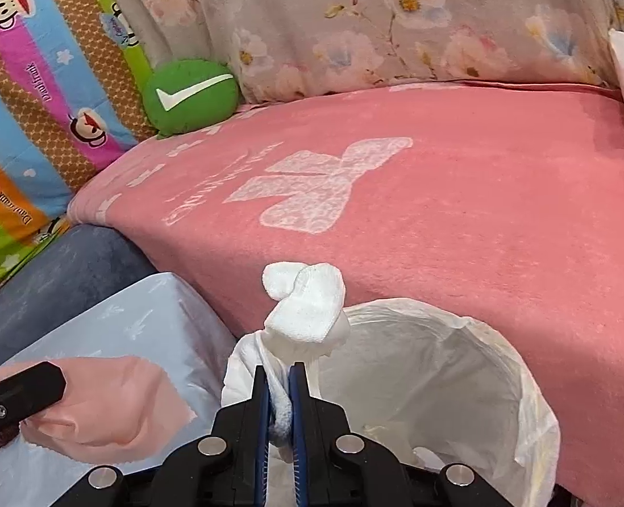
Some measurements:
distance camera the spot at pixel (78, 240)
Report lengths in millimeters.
816 mm
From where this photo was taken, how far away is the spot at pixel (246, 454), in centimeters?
7.2 cm
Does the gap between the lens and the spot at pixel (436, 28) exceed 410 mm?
Yep
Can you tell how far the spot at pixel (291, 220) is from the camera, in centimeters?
42.1 cm
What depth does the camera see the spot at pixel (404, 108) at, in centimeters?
66.7 cm
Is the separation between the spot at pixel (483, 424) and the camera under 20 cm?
Nope
